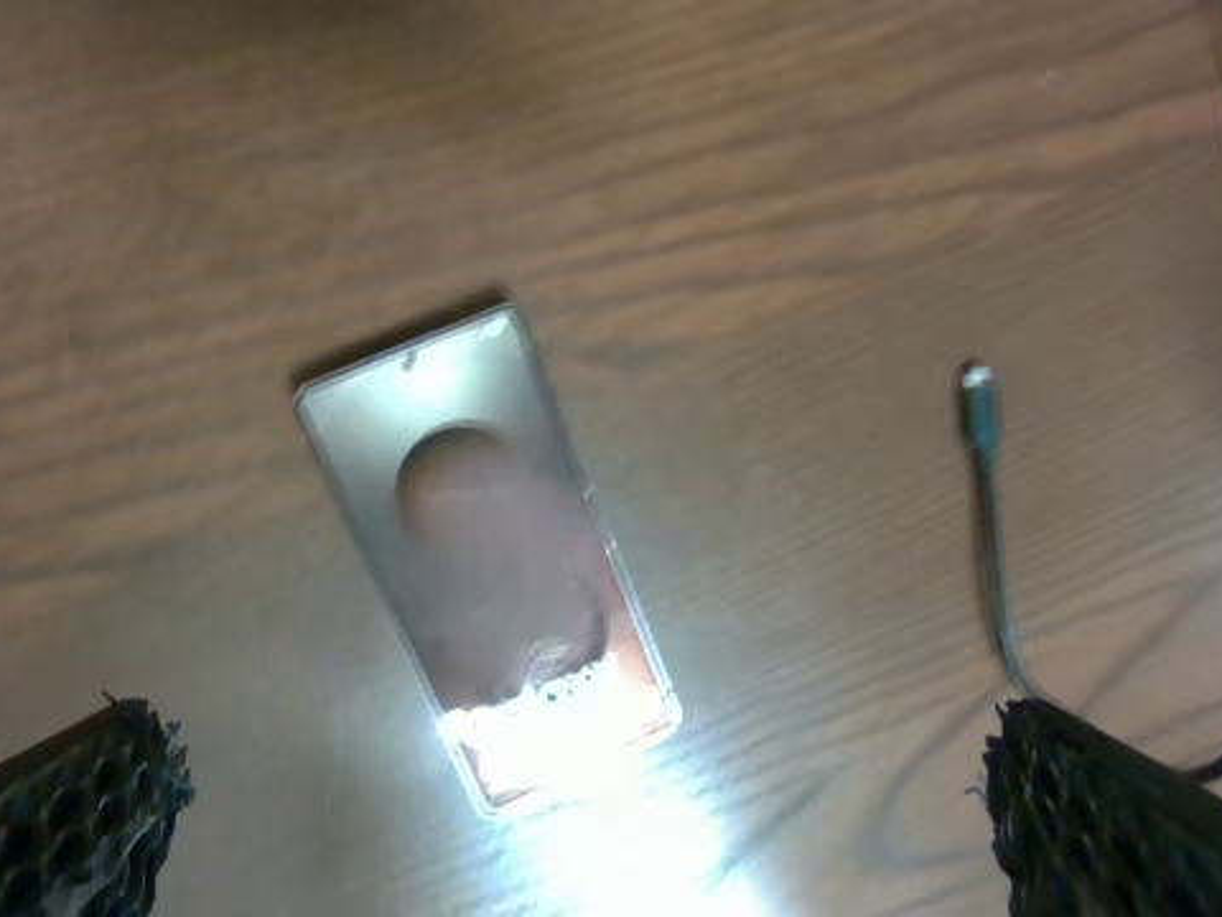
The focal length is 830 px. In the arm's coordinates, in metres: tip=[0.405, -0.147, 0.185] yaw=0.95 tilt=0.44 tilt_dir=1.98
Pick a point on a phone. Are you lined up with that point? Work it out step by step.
Phone: at (490, 551)
Spot straight below the gripper: (428, 511)
Gap right in the picture ≈ 0.020 m
Gap up in the picture ≈ -0.015 m
Picture right, in the arm's axes = (cos(yaw), sin(yaw)) = (cos(0.95), sin(0.95)) = (0.582, 0.813)
Picture up, in the arm's axes = (-sin(yaw), cos(yaw)) = (-0.813, 0.582)
Move = gap right × picture right + gap up × picture up = 0.020 × (0.582, 0.813) + (-0.015) × (-0.813, 0.582) = (0.024, 0.008) m
New position = tip + move = (0.405, -0.147) + (0.024, 0.008) = (0.429, -0.139) m
Length of the move = √(0.024² + 0.008²) = 0.025 m
Lined up (within 0.02 m)? 0.025 ≥ 0.02, so no
